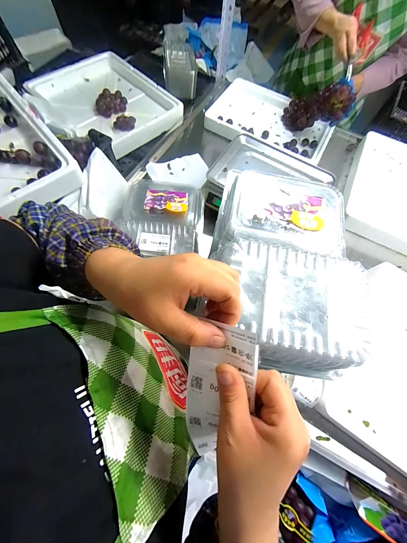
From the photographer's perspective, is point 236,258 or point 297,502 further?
point 297,502

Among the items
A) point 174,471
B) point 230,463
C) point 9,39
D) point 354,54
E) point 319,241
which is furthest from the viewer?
point 9,39

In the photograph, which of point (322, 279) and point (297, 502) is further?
point (297, 502)

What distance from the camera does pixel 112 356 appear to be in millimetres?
235

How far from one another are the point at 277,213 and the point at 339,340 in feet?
0.646

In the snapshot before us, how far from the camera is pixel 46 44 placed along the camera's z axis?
1.650 metres

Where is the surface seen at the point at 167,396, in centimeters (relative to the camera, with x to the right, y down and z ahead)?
(-4.7, 16.4, 28.4)

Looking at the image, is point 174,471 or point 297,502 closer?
point 174,471

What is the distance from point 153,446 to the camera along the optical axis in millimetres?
222

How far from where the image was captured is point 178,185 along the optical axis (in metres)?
0.583

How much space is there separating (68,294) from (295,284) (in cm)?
27.0

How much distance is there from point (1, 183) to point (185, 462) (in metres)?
0.636

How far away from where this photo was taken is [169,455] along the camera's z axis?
8.93 inches

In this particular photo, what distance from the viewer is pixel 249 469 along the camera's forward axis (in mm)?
158

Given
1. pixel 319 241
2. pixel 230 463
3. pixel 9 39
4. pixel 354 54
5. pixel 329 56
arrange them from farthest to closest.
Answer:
pixel 9 39 > pixel 329 56 > pixel 354 54 > pixel 319 241 > pixel 230 463

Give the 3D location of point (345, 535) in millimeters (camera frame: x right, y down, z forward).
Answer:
(324, 603, 495)

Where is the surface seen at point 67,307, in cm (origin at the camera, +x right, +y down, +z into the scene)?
(-15.1, 4.0, 24.1)

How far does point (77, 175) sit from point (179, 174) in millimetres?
338

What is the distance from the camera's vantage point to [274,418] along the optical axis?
0.164 meters

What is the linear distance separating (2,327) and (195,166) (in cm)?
71.0

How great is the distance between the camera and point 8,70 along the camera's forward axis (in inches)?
33.27

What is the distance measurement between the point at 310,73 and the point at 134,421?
44.82 inches

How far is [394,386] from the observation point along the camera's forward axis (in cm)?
52.8
